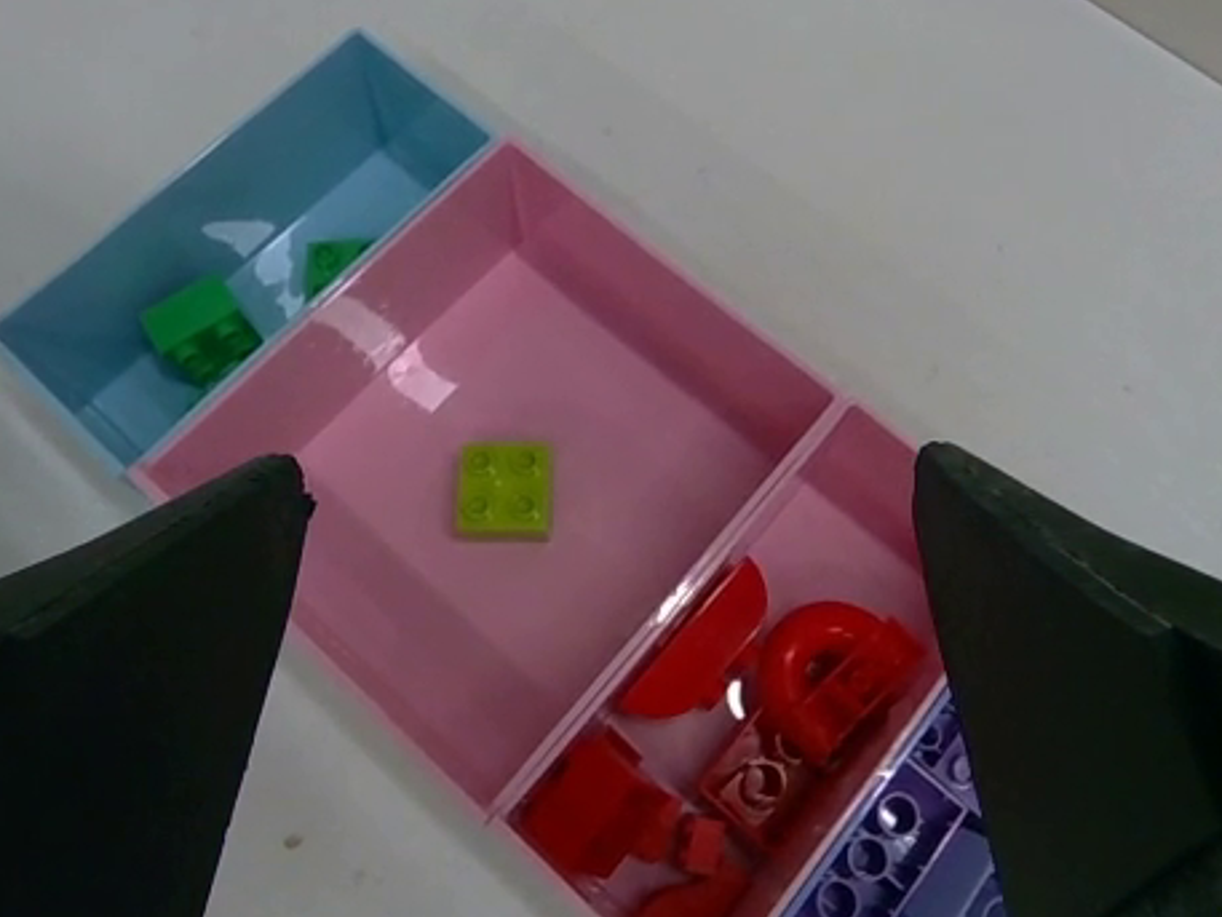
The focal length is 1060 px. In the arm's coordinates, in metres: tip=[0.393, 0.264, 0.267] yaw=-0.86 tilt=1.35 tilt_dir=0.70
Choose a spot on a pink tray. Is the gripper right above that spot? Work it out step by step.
Pink tray: at (512, 316)
Where the gripper would land: (597, 681)
Gap right in the image ≈ -0.035 m
Gap up in the image ≈ 0.149 m
Image right, in the arm's axes = (cos(yaw), sin(yaw)) = (cos(-0.86), sin(-0.86)) = (0.652, -0.758)
Image up, in the arm's axes = (-sin(yaw), cos(yaw)) = (0.758, 0.652)
Move = gap right × image right + gap up × image up = -0.035 × (0.652, -0.758) + 0.149 × (0.758, 0.652) = (0.090, 0.124) m
Goal = tip + move = (0.393, 0.264) + (0.090, 0.124) = (0.483, 0.388) m
Length of the move = √(0.090² + 0.124²) = 0.153 m
Lined up (within 0.02 m)? 0.153 ≥ 0.02, so no
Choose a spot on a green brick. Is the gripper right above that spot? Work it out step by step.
Green brick: at (506, 477)
Where the gripper would land: (597, 681)
Gap right in the image ≈ -0.033 m
Gap up in the image ≈ 0.077 m
Image right, in the arm's axes = (cos(yaw), sin(yaw)) = (cos(-0.86), sin(-0.86)) = (0.652, -0.758)
Image up, in the arm's axes = (-sin(yaw), cos(yaw)) = (0.758, 0.652)
Move = gap right × image right + gap up × image up = -0.033 × (0.652, -0.758) + 0.077 × (0.758, 0.652) = (0.037, 0.075) m
Goal = tip + move = (0.393, 0.264) + (0.037, 0.075) = (0.430, 0.339) m
Length of the move = √(0.037² + 0.075²) = 0.084 m
Lined up (within 0.02 m)? 0.084 ≥ 0.02, so no
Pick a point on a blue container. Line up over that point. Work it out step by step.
Blue container: at (356, 143)
Where the gripper would land: (597, 681)
Gap right in the image ≈ -0.101 m
Gap up in the image ≈ 0.218 m
Image right, in the arm's axes = (cos(yaw), sin(yaw)) = (cos(-0.86), sin(-0.86)) = (0.652, -0.758)
Image up, in the arm's axes = (-sin(yaw), cos(yaw)) = (0.758, 0.652)
Move = gap right × image right + gap up × image up = -0.101 × (0.652, -0.758) + 0.218 × (0.758, 0.652) = (0.099, 0.219) m
Goal = tip + move = (0.393, 0.264) + (0.099, 0.219) = (0.492, 0.483) m
Length of the move = √(0.099² + 0.219²) = 0.240 m
Lined up to begin with (within 0.02 m)? 0.240 ≥ 0.02, so no
